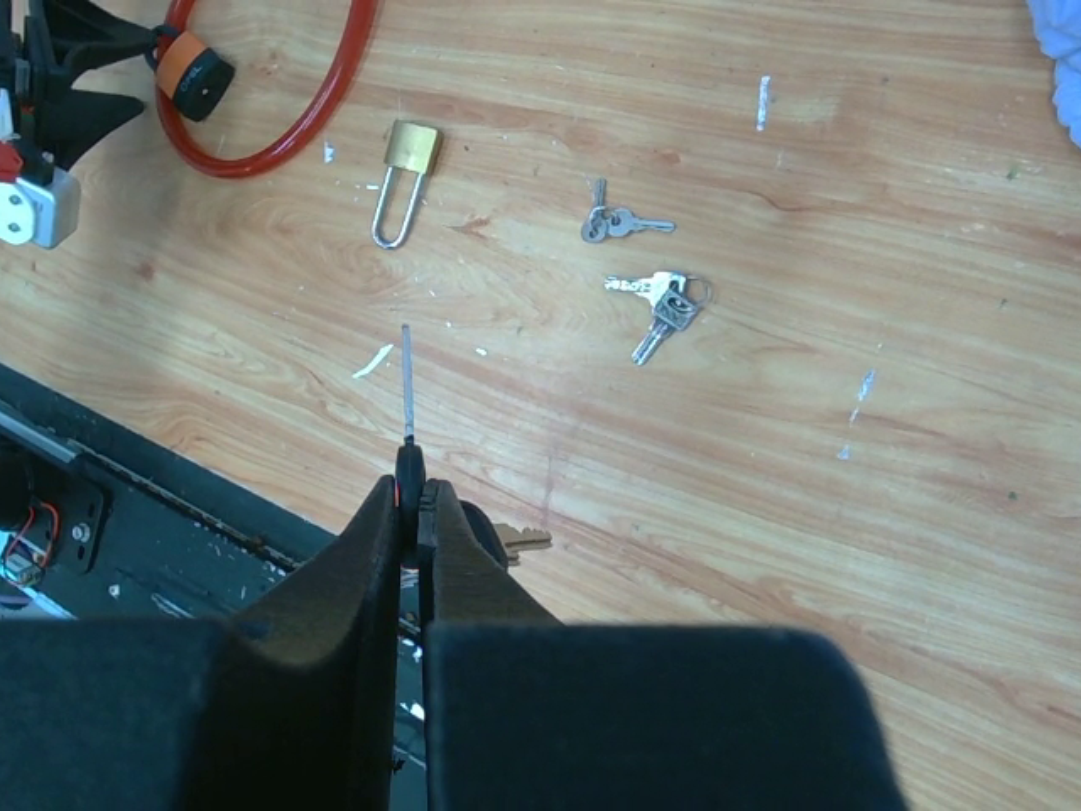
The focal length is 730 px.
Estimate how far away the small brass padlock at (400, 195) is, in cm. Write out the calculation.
True size ~ 7.3 cm
Opposite edges: (387, 249), (419, 125)
Size in pixels = sqrt((419 - 387)**2 + (249 - 125)**2) = 128 px
Depth = focal length * true size / size in pixels = 730 * 7.3 / 128 = 41.6 cm
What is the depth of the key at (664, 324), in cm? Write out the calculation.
True size ~ 4.1 cm
Opposite edges: (635, 364), (685, 297)
Size in pixels = sqrt((685 - 635)**2 + (364 - 297)**2) = 84 px
Depth = focal length * true size / size in pixels = 730 * 4.1 / 84 = 35.6 cm
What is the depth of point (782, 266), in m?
0.34
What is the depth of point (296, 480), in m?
0.47
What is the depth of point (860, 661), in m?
0.33
